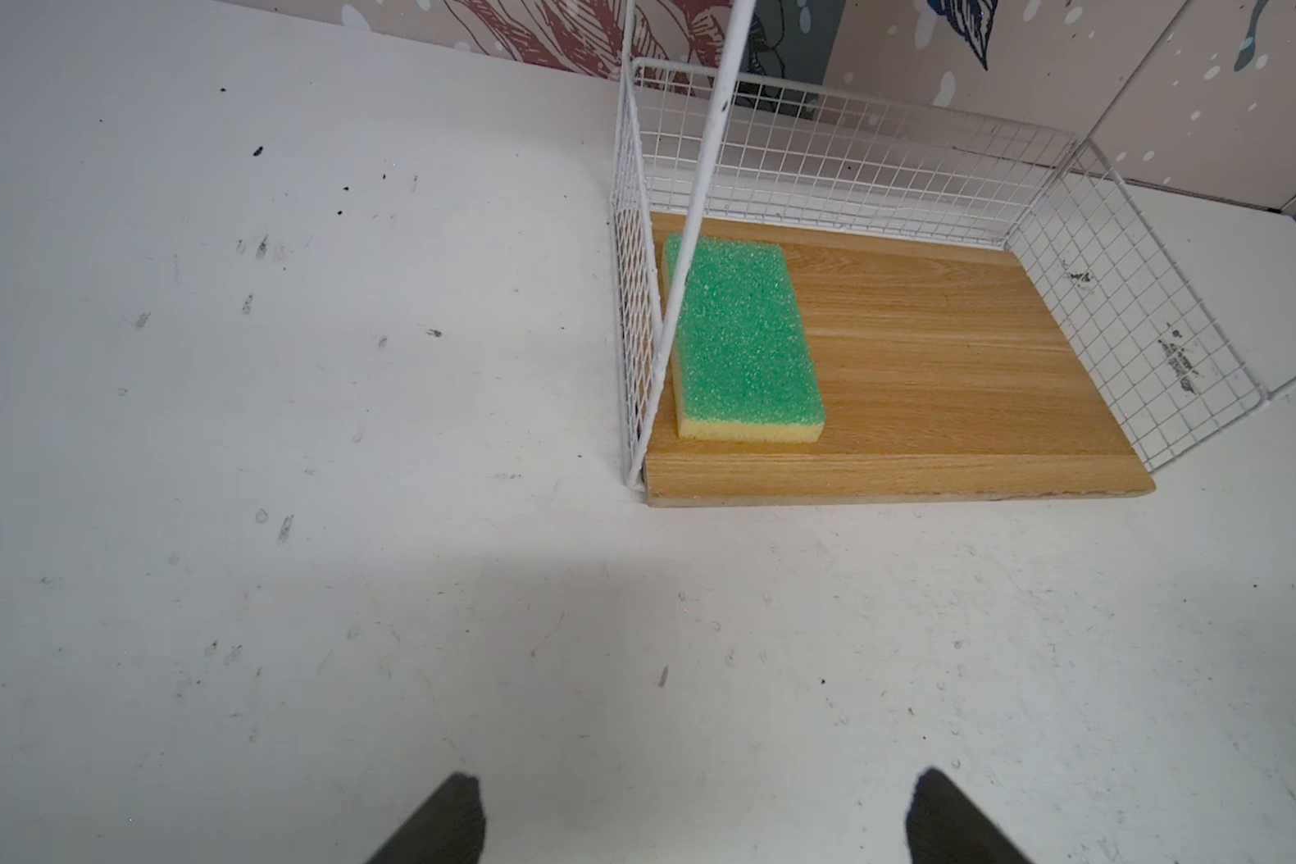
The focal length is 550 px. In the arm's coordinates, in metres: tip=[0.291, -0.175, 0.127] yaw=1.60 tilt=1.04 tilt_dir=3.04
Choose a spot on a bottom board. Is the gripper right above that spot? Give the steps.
Bottom board: at (966, 404)
Going straight down, the gripper lands at: (614, 826)
Offset right in the picture ≈ 0.184 m
Offset up in the picture ≈ 0.192 m
Picture right, in the arm's axes = (cos(yaw), sin(yaw)) = (cos(1.60), sin(1.60)) = (-0.029, 1.000)
Picture up, in the arm's axes = (-sin(yaw), cos(yaw)) = (-1.000, -0.029)
Move = offset right × picture right + offset up × picture up = 0.184 × (-0.029, 1.000) + 0.192 × (-1.000, -0.029) = (-0.197, 0.178) m
Goal = tip + move = (0.291, -0.175) + (-0.197, 0.178) = (0.094, 0.003) m
Length of the move = √((-0.197)² + 0.178²) = 0.266 m
Lined up (within 0.02 m)? 0.266 ≥ 0.02, so no
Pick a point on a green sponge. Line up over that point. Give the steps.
Green sponge: at (747, 394)
Going straight down, the gripper lands at: (614, 826)
Offset right in the picture ≈ 0.047 m
Offset up in the picture ≈ 0.160 m
Picture right, in the arm's axes = (cos(yaw), sin(yaw)) = (cos(1.60), sin(1.60)) = (-0.029, 1.000)
Picture up, in the arm's axes = (-sin(yaw), cos(yaw)) = (-1.000, -0.029)
Move = offset right × picture right + offset up × picture up = 0.047 × (-0.029, 1.000) + 0.160 × (-1.000, -0.029) = (-0.161, 0.042) m
Goal = tip + move = (0.291, -0.175) + (-0.161, 0.042) = (0.130, -0.133) m
Length of the move = √((-0.161)² + 0.042²) = 0.166 m
Already lined up (within 0.02 m)? 0.166 ≥ 0.02, so no
